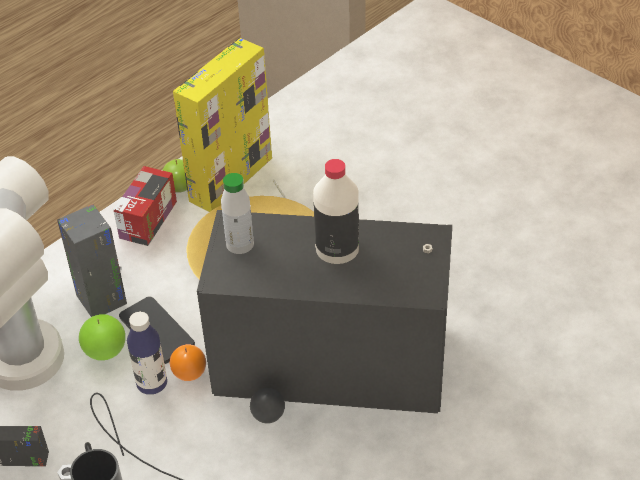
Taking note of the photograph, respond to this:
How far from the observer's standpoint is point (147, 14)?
13.978 ft

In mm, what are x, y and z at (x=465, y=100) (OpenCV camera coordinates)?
(299, -287, 2568)

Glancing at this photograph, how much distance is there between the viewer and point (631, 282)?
2206 mm

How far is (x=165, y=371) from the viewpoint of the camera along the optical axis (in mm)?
2063

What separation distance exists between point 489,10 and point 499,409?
3.469 ft

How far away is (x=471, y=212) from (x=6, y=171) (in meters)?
0.849

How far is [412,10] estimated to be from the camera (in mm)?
2792

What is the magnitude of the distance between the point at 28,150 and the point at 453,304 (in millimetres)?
1993

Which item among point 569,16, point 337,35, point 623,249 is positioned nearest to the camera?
point 623,249

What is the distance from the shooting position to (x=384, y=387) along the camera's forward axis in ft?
6.522

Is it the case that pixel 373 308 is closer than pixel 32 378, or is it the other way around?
pixel 373 308

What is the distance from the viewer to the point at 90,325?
6.826 ft

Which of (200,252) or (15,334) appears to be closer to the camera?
(15,334)

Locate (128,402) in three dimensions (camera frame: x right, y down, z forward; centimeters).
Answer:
(-31.5, 26.7, 205.4)

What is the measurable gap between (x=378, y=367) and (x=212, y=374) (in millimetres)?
273

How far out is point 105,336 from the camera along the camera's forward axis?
6.791 ft

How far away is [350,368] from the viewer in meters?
1.963

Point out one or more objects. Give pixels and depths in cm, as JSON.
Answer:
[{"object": "ball", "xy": [267, 405], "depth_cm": 197.8}]
